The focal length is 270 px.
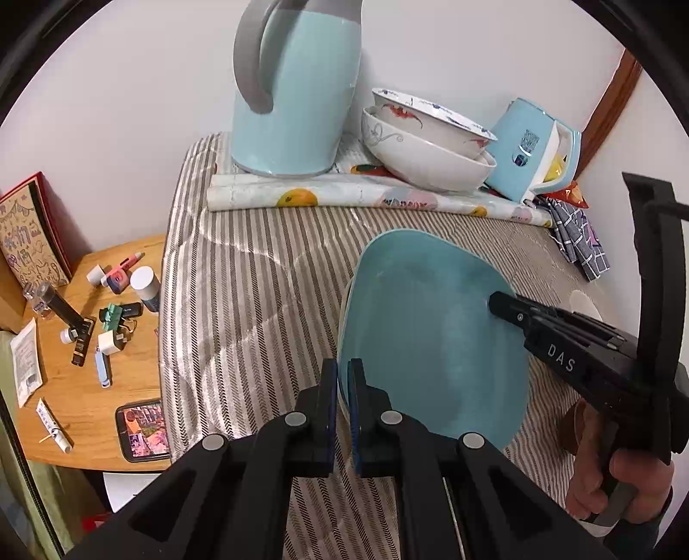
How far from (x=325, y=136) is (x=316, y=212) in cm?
8.6

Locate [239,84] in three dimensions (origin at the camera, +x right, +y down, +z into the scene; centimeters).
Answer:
(-8.2, -17.5, 15.0)

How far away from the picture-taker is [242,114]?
0.660 feet

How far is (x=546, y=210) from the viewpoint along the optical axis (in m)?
0.407

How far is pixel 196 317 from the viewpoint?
166 millimetres

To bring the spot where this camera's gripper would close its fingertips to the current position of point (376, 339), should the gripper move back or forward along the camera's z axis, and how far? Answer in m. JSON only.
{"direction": "forward", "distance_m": 0.025}

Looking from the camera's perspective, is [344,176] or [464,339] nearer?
[464,339]

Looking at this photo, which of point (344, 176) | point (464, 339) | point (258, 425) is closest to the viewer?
point (258, 425)

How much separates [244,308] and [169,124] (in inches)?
12.00

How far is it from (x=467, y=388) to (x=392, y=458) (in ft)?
0.389

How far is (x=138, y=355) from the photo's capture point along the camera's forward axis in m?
0.277

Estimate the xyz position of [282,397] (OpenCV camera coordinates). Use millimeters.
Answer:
(-37, 62, 156)

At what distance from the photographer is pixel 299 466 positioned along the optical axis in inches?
2.49

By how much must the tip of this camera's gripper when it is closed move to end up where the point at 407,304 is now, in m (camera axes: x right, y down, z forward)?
(0.045, -0.031, 0.042)

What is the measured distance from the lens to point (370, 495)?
0.135 metres

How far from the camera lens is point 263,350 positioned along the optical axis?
6.65 inches

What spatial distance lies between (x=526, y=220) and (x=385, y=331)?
0.396m

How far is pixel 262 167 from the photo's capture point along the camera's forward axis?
0.243 metres

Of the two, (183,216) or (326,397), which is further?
(183,216)

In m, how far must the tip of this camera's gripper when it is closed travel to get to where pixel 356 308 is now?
0.040

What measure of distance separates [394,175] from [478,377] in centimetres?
26.2

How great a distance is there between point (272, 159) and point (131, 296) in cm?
29.3

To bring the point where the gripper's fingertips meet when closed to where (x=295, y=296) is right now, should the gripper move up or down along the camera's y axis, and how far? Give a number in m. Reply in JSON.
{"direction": "up", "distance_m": 0.037}

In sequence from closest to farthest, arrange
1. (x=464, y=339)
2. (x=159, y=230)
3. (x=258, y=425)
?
(x=258, y=425) < (x=464, y=339) < (x=159, y=230)

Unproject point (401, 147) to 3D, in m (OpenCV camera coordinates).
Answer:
(0.066, -0.164, 0.246)

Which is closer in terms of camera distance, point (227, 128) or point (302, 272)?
point (302, 272)

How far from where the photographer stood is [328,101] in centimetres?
20.2
